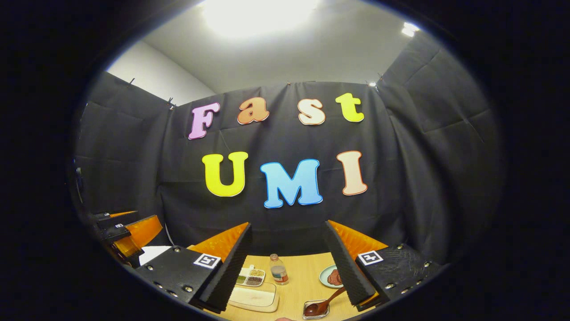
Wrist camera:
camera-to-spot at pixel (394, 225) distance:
0.65 m
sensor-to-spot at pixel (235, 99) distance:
1.01 m
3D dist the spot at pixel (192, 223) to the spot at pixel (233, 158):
0.62 m
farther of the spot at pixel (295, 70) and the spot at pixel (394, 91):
the spot at pixel (295, 70)
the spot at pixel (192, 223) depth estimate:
0.77 m
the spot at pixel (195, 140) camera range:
0.88 m
